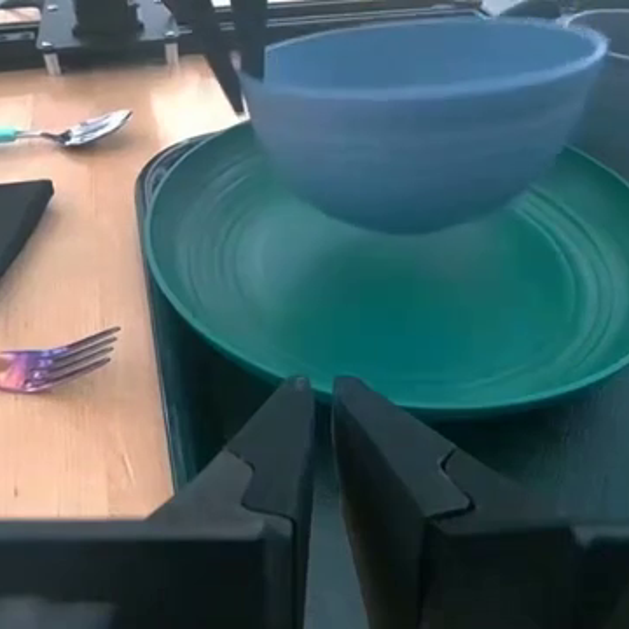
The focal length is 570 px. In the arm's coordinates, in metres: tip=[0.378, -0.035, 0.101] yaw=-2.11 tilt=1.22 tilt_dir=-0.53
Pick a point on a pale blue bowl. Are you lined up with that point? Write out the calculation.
Pale blue bowl: at (427, 114)
Where the gripper would land, going straight down: below the image
Gap right in the image ≈ 0.042 m
Gap up in the image ≈ 0.124 m
Image right, in the arm's axes = (cos(yaw), sin(yaw)) = (cos(-2.11), sin(-2.11)) = (-0.513, -0.858)
Image up, in the arm's axes = (-sin(yaw), cos(yaw)) = (0.858, -0.513)
Move = gap right * image right + gap up * image up = 0.042 * (-0.513, -0.858) + 0.124 * (0.858, -0.513) = (0.085, -0.100) m
New position = tip + move = (0.378, -0.035) + (0.085, -0.100) = (0.463, -0.135) m
Distance to move = sqrt(0.085^2 + (-0.100)^2) = 0.131 m
Lined up (within 0.02 m)? 0.131 >= 0.02, so no
